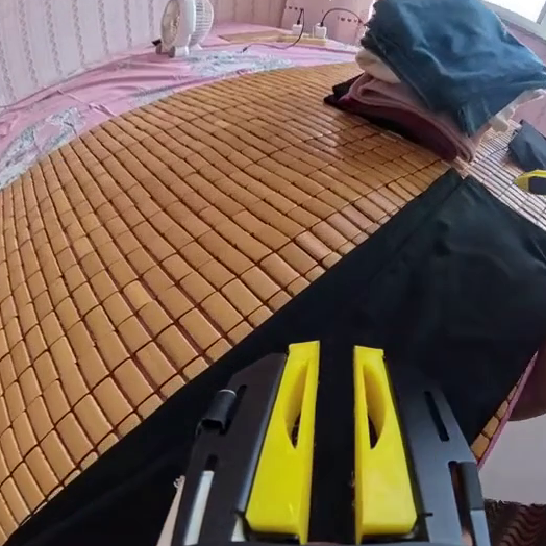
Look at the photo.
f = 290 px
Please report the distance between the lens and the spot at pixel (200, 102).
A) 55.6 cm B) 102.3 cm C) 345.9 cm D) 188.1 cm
A
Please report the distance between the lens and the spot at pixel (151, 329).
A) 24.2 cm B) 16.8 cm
A
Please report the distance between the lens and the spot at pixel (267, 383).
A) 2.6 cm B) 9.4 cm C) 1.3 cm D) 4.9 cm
B
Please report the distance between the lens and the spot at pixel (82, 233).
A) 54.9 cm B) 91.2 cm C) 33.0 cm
C
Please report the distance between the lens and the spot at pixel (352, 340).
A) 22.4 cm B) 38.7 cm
A
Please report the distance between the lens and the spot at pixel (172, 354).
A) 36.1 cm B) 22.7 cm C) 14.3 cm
B
